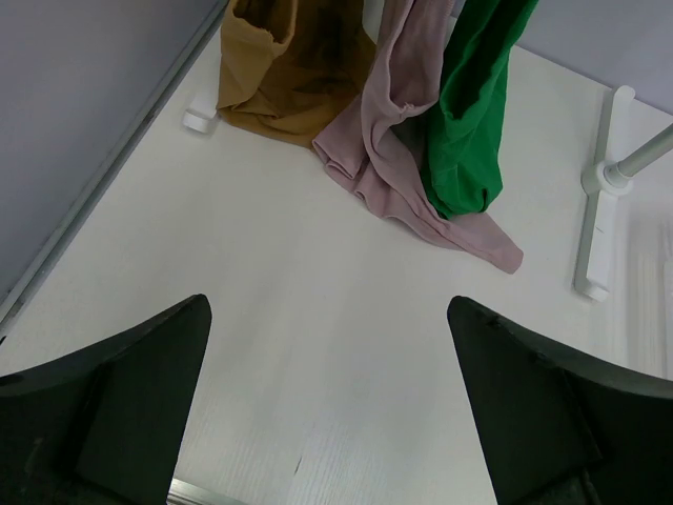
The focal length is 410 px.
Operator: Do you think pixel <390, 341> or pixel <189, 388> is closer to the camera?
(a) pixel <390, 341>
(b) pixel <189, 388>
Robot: b
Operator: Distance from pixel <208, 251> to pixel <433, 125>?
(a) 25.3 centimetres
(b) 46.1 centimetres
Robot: a
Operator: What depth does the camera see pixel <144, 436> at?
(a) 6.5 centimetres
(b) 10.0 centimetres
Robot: b
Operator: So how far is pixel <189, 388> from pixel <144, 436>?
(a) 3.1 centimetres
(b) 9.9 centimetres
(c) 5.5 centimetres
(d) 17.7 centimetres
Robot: a
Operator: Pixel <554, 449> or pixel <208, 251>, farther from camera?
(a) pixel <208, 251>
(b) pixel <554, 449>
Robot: a
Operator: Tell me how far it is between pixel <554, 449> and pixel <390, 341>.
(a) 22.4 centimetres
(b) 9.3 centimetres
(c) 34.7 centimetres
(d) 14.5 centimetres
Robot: c
